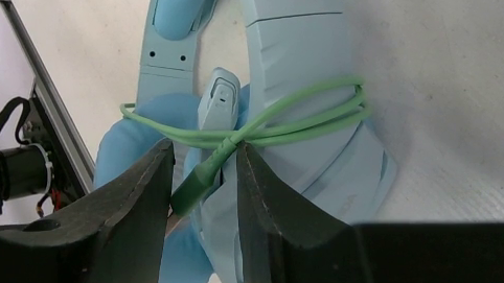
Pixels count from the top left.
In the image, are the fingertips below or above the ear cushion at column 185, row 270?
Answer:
Above
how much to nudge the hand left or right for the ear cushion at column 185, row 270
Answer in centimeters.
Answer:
1.2 cm to the left
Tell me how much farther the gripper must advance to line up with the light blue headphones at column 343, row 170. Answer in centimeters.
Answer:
Around 0.5 cm
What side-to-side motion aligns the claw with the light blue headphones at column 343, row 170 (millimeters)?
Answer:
57 mm to the right
